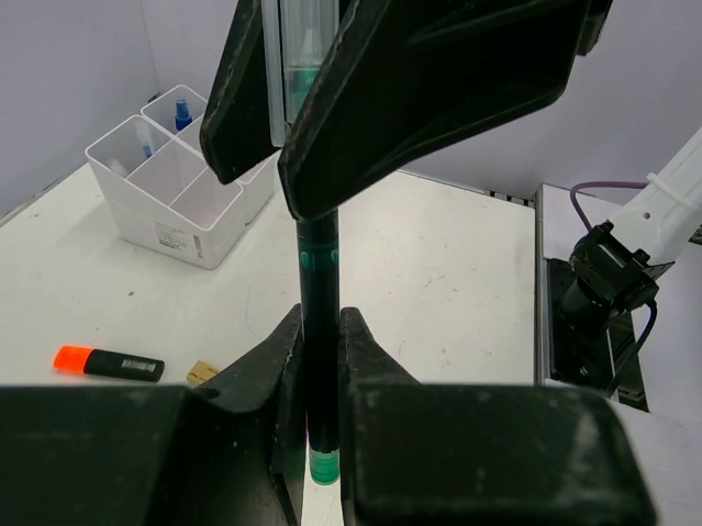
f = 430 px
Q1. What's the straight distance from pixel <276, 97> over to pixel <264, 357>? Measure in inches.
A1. approx 2.2 inches

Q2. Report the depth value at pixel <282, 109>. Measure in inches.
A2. 3.5 inches, roughly.

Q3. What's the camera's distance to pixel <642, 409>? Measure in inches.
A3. Roughly 19.5 inches from the viewpoint.

